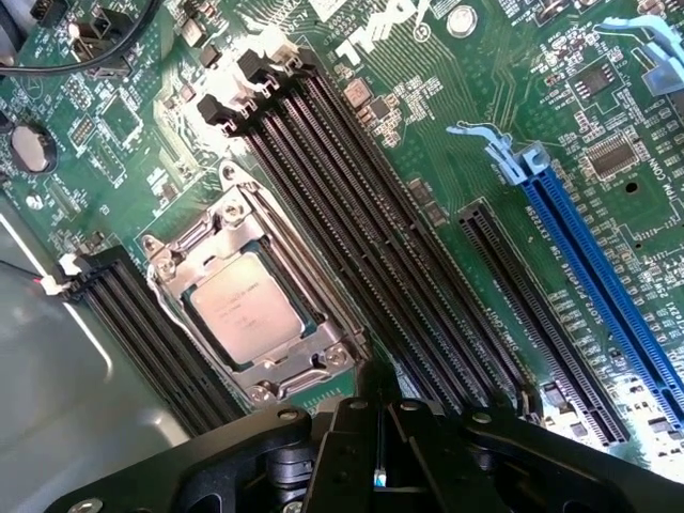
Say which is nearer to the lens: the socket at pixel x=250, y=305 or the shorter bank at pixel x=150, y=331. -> the socket
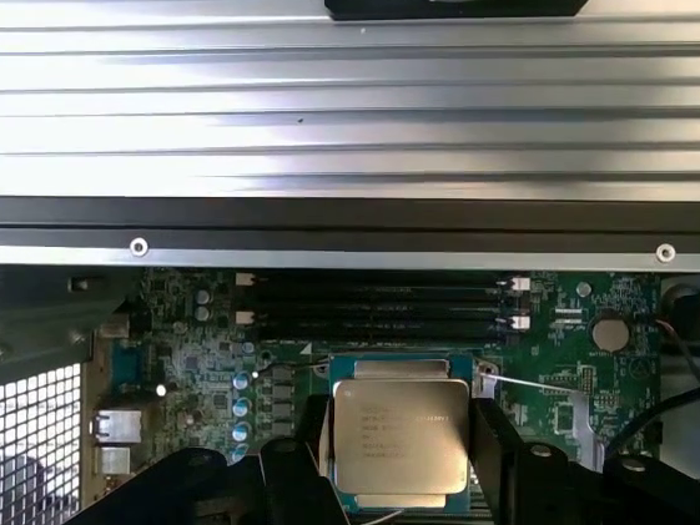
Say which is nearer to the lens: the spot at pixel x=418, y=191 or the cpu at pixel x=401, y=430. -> the cpu at pixel x=401, y=430
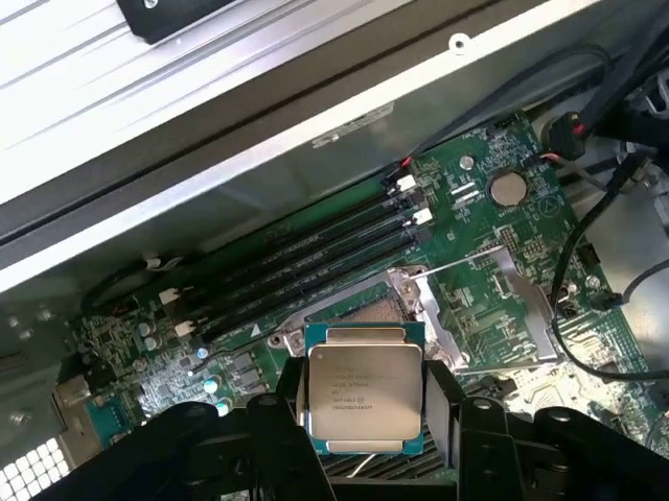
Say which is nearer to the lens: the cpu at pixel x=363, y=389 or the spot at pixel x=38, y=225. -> the spot at pixel x=38, y=225
